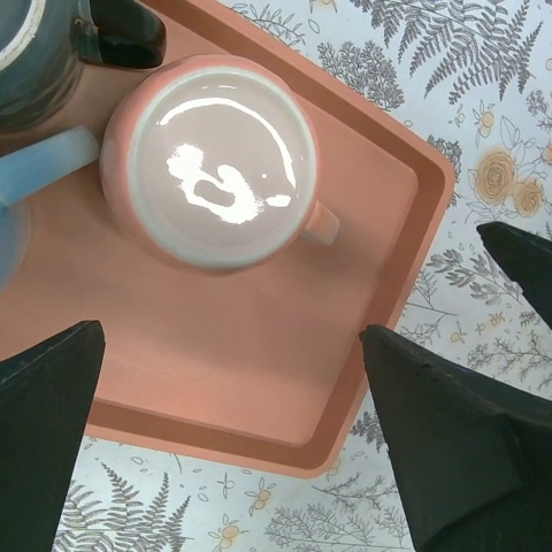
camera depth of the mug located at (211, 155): 6in.
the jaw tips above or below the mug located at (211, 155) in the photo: Below.
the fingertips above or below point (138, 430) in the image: Above.
